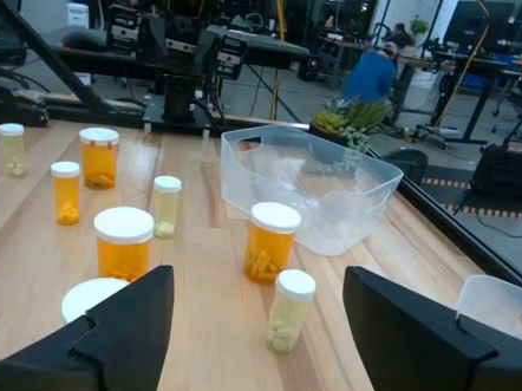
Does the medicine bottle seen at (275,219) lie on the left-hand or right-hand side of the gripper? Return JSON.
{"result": "right"}
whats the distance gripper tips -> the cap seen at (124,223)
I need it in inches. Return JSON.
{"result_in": 8.4}
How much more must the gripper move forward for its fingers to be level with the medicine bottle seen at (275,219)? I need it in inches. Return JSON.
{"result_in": 8.9}
